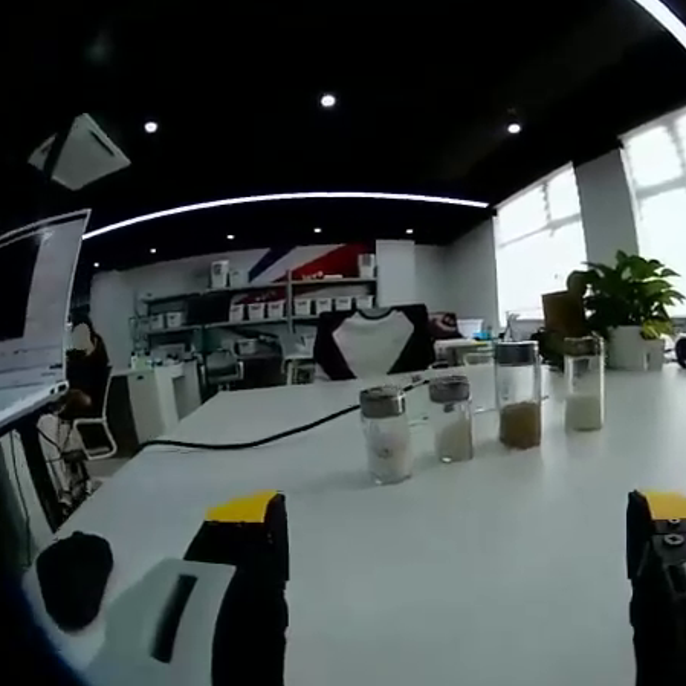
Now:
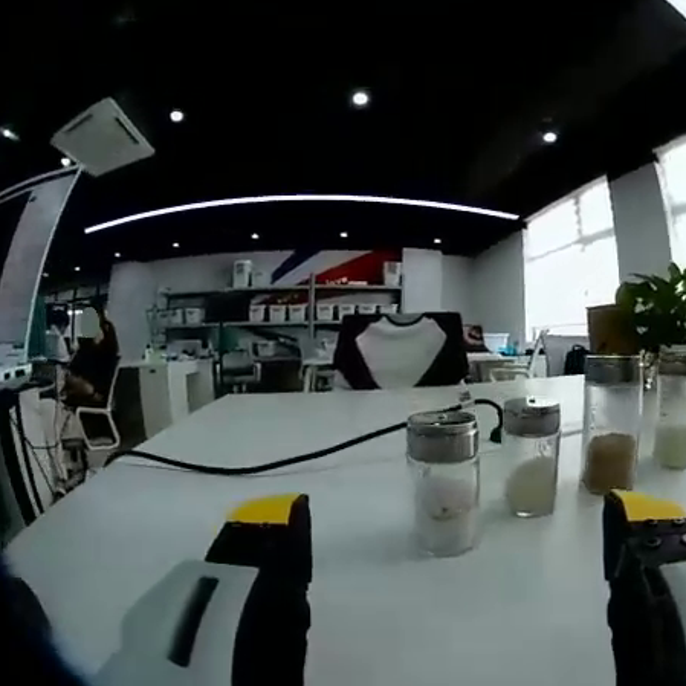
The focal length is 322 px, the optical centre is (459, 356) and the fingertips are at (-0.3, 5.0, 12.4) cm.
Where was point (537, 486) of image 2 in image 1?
[457, 441]
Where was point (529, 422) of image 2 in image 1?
[444, 392]
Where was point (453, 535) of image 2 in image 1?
[394, 468]
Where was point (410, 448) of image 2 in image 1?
[362, 410]
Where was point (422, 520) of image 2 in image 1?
[373, 460]
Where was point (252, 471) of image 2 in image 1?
[254, 444]
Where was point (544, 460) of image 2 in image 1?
[464, 422]
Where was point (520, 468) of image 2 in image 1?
[446, 428]
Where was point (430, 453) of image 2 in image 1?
[376, 411]
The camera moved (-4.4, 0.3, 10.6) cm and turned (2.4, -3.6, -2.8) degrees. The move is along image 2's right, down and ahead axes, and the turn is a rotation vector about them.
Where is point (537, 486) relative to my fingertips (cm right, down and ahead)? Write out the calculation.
In image 1: (457, 441)
Lens distortion: too large to triangulate
Depth ≈ 22.1 cm
Right of the camera ≈ 5.8 cm
Down from the camera ≈ 9.7 cm
Offset = (right, down, depth) − fingertips = (5.8, 9.7, 22.1) − (-0.3, 5.0, 12.4) = (6.1, 4.7, 9.7) cm
Between the fingers? no
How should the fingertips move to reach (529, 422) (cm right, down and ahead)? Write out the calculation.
In image 1: (444, 392)
Lens distortion: small
With the camera's turn undone = (444, 392) rotated by (-2.4, 3.6, 2.8) degrees = (462, 405)
Disparity in x = 462 − 529 = -67 px
Pixels from centre = 462 − 459 = 3 px
Depth = (focal length × move right − pixels from centre × move ahead) ÷ disparity = (322 × (-4.4) − 3 × 10.6) ÷ (-67) = (-1416.8 − 31.8) ÷ (-67) = -1448.6 ÷ (-67) = 21.6 cm
Right of the camera ≈ 4.8 cm
Down from the camera ≈ 4.6 cm
Offset = (right, down, depth) − fingertips = (4.8, 4.6, 21.6) − (-0.3, 5.0, 12.4) = (5.1, -0.4, 9.2) cm
Between the fingers? no
